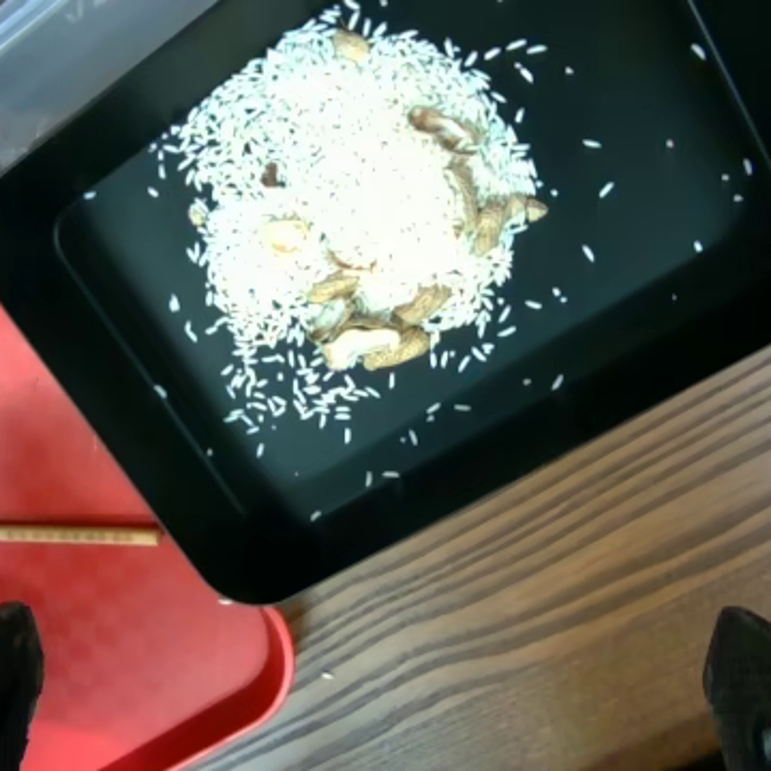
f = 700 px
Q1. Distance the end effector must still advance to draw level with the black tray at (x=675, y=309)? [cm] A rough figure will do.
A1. 18

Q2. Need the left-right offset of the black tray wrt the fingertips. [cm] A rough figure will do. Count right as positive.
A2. 11

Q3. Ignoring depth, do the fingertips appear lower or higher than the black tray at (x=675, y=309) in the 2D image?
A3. lower

